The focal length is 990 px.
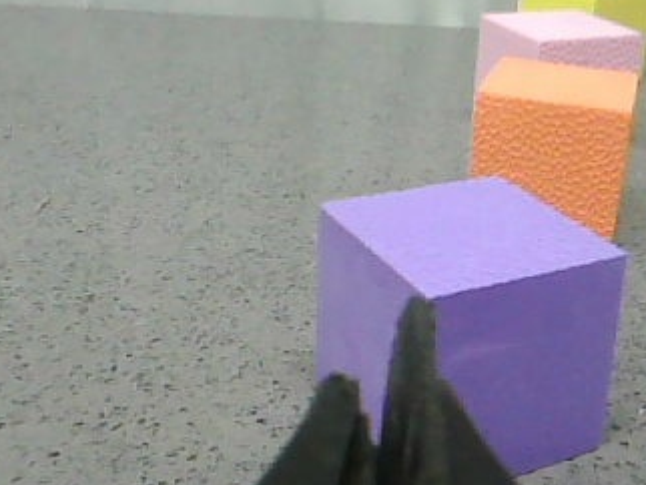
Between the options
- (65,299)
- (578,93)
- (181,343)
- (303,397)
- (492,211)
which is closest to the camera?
(492,211)

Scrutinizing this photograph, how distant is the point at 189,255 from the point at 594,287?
0.177 metres

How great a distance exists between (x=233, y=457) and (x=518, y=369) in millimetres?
79

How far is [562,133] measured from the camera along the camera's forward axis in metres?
0.369

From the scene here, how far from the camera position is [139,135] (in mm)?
504

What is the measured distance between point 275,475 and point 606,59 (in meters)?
0.426

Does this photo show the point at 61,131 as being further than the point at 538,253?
Yes

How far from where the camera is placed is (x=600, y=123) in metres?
0.362

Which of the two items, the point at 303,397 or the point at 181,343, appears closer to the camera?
the point at 303,397

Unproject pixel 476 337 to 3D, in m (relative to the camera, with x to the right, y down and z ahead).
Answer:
(0.036, 0.023, 0.233)

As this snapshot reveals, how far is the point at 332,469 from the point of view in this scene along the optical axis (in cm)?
9.0

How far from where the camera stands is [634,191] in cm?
44.9

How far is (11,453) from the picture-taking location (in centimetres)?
26.6

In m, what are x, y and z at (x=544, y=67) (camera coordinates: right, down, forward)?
(0.093, -0.074, 0.409)

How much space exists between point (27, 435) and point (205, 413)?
47mm

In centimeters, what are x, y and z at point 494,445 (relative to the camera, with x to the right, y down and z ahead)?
(4.4, 5.2, 24.9)

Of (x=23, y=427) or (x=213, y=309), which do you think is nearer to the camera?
(x=23, y=427)

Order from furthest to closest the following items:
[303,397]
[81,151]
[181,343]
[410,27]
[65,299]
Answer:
[410,27], [81,151], [65,299], [181,343], [303,397]

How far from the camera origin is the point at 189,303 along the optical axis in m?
0.341

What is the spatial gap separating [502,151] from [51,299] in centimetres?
17.4

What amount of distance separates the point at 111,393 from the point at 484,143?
0.173 m

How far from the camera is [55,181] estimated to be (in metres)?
0.444

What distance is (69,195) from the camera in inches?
16.92
